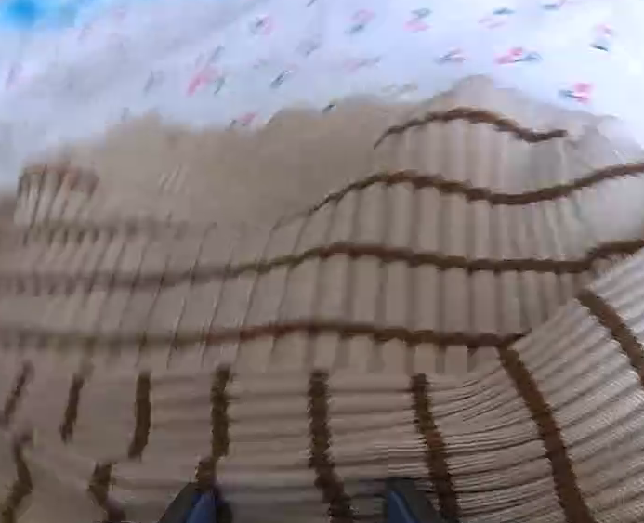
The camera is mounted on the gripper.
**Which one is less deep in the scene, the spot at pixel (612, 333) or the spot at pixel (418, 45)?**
The spot at pixel (612, 333).

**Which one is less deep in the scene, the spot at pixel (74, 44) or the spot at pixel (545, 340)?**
The spot at pixel (545, 340).

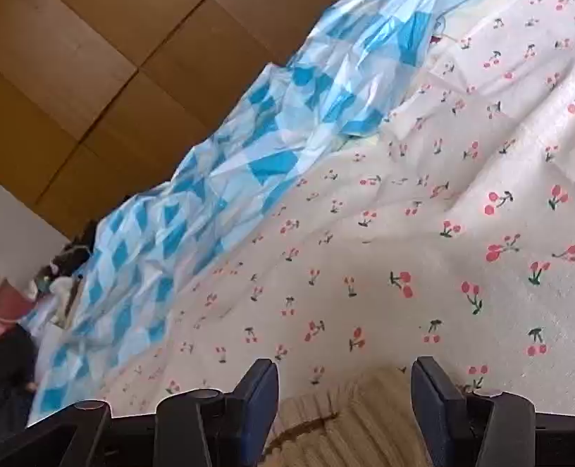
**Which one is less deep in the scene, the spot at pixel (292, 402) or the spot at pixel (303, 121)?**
The spot at pixel (292, 402).

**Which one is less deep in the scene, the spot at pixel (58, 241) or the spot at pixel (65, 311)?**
The spot at pixel (65, 311).

